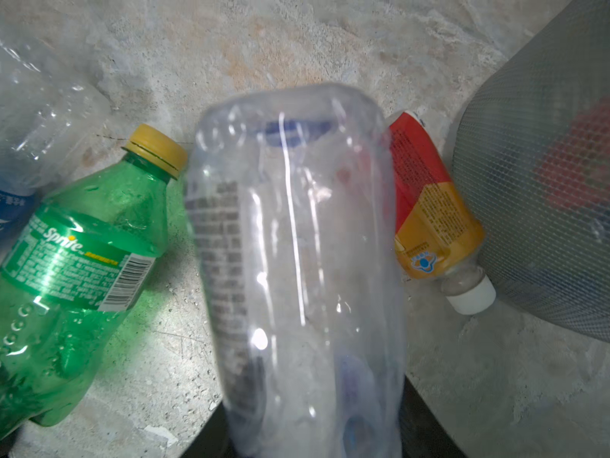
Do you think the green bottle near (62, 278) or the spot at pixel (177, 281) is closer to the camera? The closer one is the green bottle near (62, 278).
